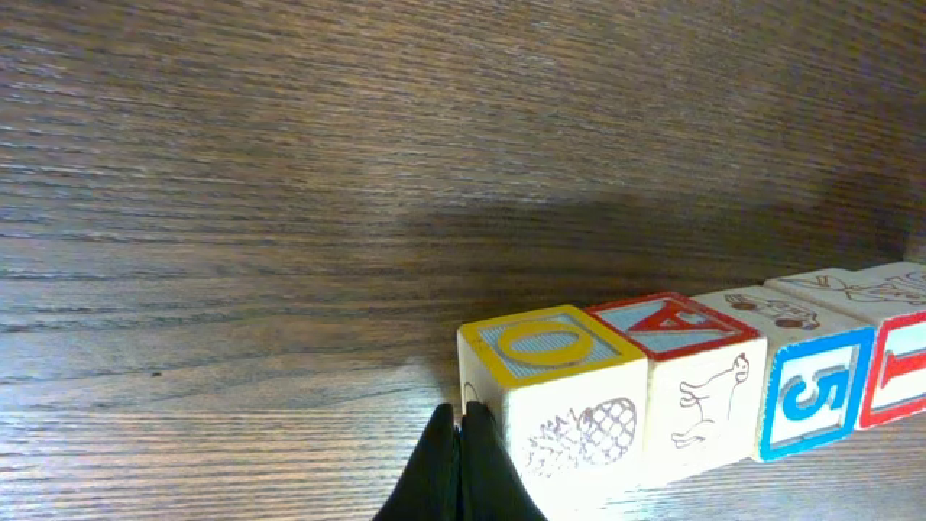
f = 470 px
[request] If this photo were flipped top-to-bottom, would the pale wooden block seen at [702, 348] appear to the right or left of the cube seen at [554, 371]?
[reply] Right.
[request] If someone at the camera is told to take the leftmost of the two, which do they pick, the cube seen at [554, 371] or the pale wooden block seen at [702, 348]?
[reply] The cube.
